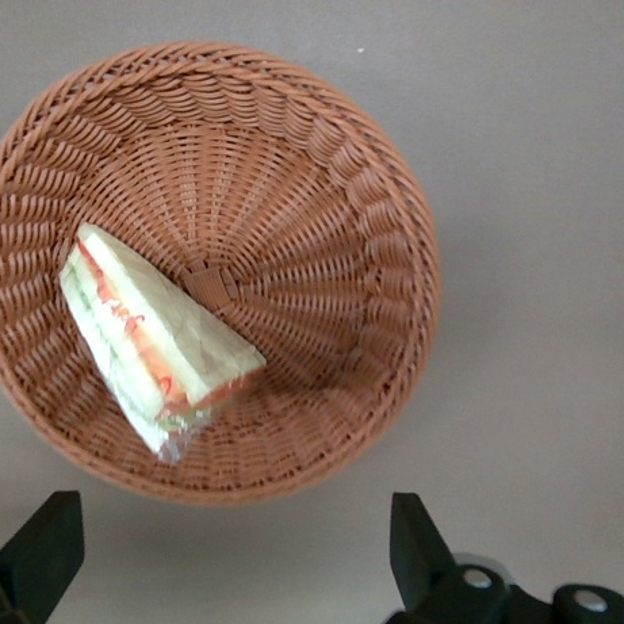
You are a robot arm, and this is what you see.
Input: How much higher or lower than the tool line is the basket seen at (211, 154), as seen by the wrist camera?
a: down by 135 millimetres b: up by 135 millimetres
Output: b
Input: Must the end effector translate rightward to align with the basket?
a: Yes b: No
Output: b
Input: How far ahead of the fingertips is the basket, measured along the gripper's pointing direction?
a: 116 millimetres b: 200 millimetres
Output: b
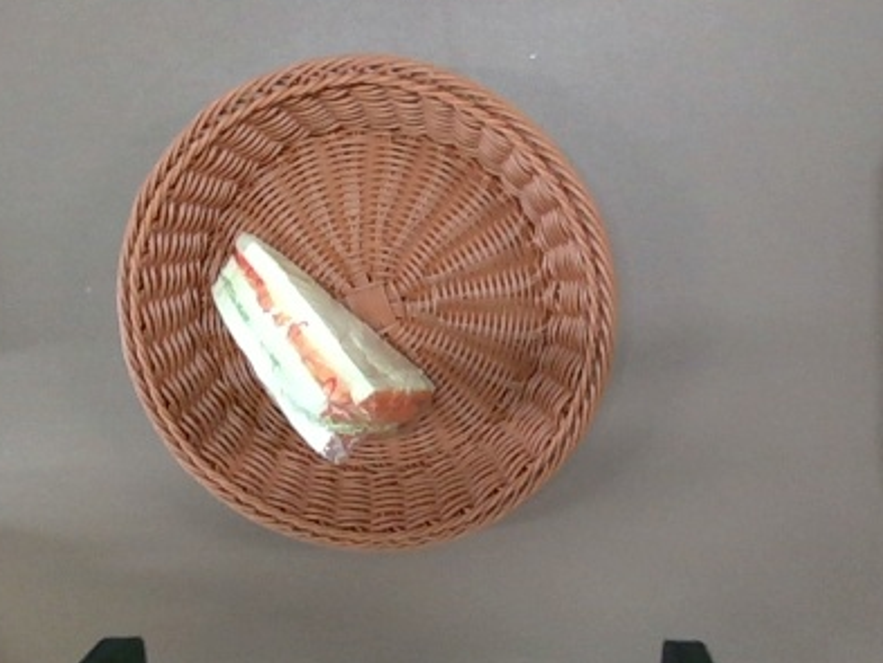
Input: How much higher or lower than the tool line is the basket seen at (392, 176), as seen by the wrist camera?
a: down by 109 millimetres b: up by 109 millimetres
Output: b
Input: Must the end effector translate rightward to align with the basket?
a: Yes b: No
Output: b
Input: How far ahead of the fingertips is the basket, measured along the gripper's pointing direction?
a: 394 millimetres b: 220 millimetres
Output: a
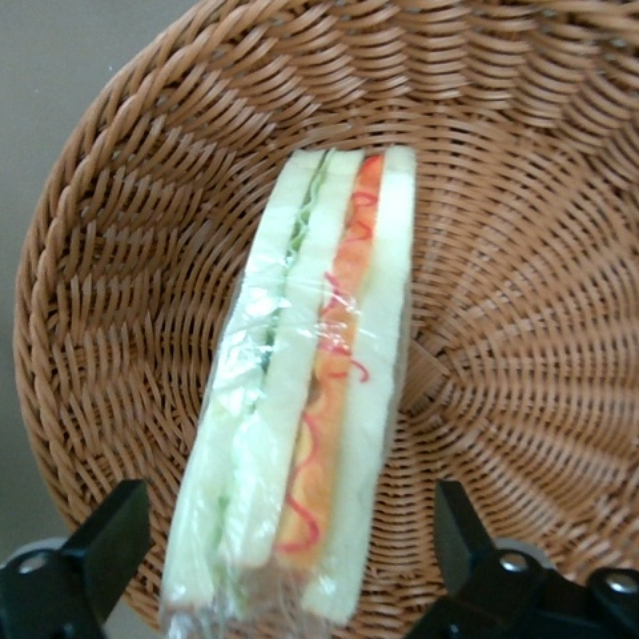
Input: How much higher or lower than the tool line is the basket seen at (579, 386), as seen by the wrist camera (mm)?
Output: up by 18 millimetres
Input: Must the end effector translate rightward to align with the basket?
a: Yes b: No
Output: a
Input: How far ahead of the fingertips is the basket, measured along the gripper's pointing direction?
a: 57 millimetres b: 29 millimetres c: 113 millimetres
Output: a
